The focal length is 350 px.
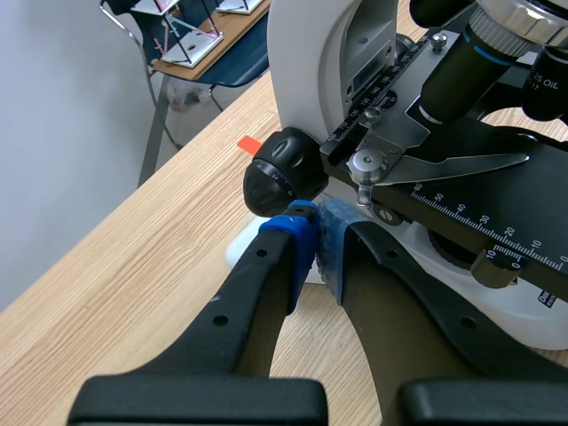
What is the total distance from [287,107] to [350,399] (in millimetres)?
232

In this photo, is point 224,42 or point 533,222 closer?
point 533,222

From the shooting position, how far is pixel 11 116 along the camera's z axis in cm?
98.2

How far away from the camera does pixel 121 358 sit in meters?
0.343

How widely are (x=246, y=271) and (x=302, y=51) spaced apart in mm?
132

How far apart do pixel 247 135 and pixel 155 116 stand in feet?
4.123

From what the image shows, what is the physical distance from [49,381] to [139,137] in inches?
49.96

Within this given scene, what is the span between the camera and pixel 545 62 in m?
0.148

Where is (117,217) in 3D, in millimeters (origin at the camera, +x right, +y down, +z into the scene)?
(-214, -2, 439)

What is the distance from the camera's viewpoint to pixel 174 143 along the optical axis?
4.986 ft

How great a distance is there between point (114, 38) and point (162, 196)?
1239 mm

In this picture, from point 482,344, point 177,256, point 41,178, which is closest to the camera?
point 482,344

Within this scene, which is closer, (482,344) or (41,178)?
(482,344)

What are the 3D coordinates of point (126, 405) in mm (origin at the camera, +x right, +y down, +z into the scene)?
(-21, 24, 45)

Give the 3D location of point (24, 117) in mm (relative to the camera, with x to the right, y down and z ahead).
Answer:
(-774, -300, 1017)

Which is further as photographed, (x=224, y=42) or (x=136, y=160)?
(x=136, y=160)

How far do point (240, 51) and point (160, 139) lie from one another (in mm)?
658

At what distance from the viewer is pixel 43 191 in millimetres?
1032

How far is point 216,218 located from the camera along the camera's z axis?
15.84 inches

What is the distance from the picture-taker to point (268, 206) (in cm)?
23.5

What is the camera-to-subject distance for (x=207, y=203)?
1.369ft

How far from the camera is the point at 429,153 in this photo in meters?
0.157

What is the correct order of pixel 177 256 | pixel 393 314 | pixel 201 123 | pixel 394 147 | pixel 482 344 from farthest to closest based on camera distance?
pixel 201 123 > pixel 177 256 > pixel 394 147 > pixel 393 314 > pixel 482 344
